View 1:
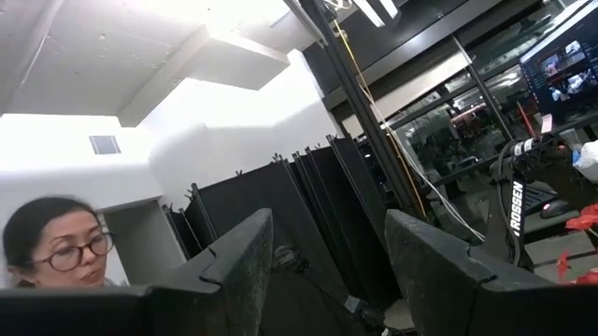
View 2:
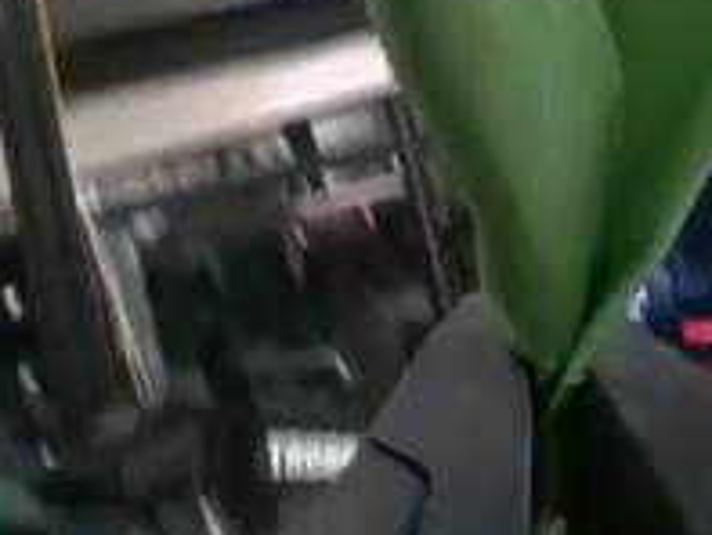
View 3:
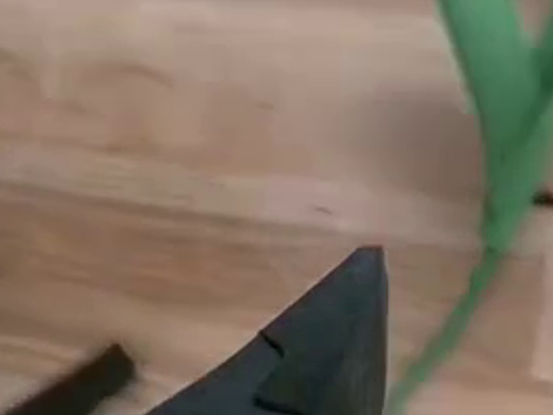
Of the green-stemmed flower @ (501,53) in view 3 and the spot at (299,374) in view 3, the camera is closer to the spot at (299,374) in view 3.
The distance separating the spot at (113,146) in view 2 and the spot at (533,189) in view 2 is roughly 12 ft.
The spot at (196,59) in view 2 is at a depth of 12 ft.
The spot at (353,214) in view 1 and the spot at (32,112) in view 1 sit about 10 ft from each other.
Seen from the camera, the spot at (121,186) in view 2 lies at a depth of 12 ft.
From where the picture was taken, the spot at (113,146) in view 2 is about 12 ft away.
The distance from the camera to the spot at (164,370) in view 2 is 13 ft.
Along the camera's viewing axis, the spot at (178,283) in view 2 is 13 ft out.
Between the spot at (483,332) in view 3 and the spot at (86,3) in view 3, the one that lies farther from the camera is the spot at (86,3) in view 3.
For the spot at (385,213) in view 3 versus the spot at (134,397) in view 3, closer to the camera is the spot at (385,213) in view 3.
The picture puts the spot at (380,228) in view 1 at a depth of 9 ft.
